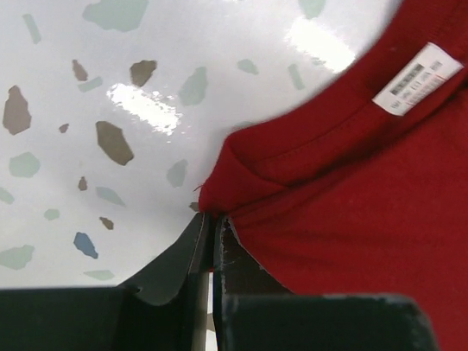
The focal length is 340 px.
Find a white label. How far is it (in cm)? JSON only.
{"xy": [416, 77], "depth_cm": 12.3}
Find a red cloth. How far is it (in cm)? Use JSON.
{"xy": [313, 215], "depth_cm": 14.6}
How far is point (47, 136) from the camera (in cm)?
14.4
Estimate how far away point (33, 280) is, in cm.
17.1
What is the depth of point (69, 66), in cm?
13.4
